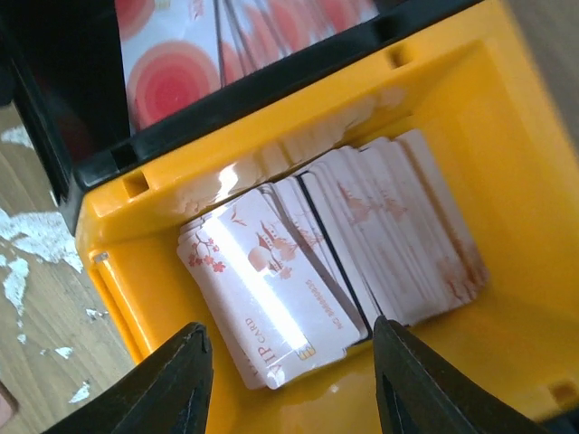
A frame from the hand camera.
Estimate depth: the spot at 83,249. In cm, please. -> roughly 14.4 centimeters
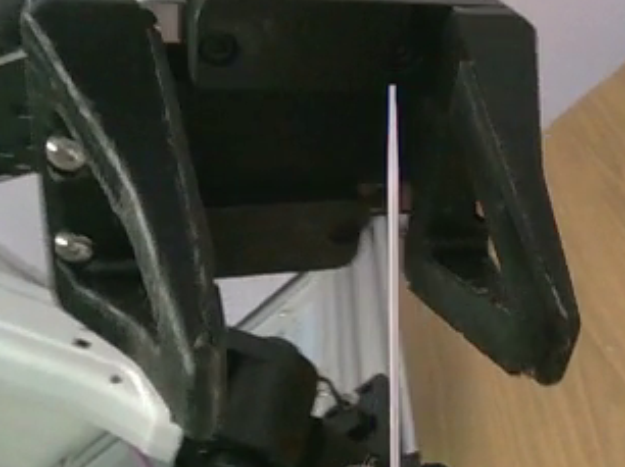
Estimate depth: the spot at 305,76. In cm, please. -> roughly 16.6 centimeters
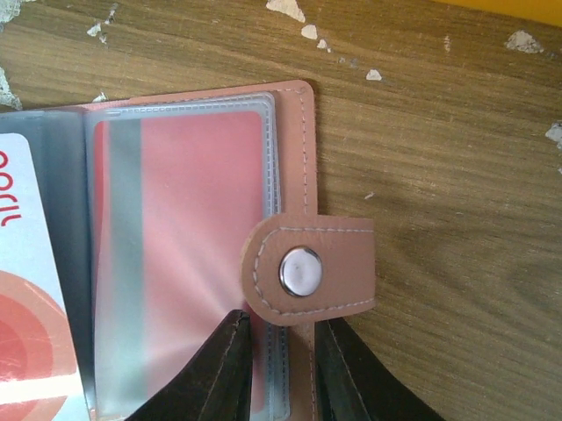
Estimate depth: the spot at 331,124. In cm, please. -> roughly 10.0 centimeters
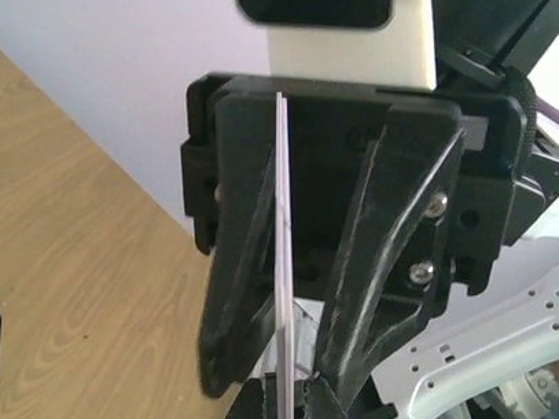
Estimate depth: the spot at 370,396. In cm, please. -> roughly 46.5 centimeters
